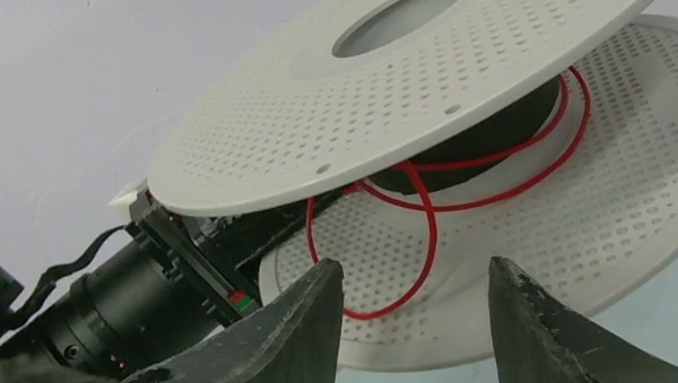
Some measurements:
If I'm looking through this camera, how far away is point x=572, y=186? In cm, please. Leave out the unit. 17.0
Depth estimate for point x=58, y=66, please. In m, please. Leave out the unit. 0.576
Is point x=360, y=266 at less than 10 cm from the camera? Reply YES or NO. NO
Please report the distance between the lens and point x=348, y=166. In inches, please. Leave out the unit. 4.7
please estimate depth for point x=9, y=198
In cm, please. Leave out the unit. 56.8
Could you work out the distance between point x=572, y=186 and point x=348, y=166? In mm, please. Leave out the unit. 87
